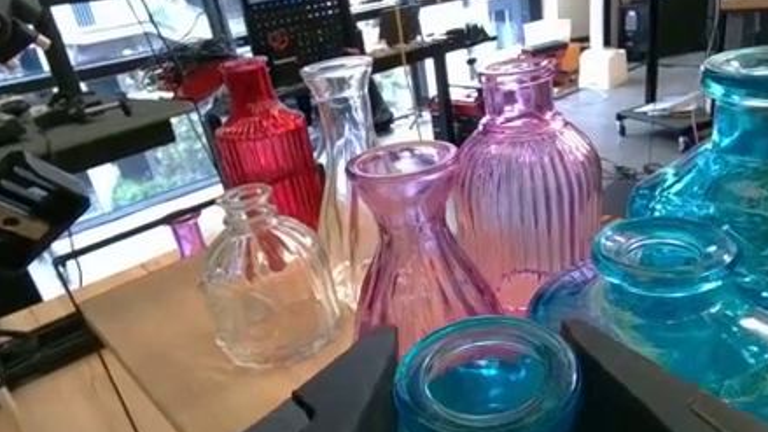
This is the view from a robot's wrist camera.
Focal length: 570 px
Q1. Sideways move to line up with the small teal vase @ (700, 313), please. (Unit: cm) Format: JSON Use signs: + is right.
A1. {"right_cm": 5.1}

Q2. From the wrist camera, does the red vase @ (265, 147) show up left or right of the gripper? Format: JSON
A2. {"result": "left"}

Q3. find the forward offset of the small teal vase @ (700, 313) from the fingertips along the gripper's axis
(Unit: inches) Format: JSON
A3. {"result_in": 0.8}

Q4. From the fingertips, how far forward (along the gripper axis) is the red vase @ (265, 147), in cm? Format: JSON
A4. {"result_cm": 25.8}

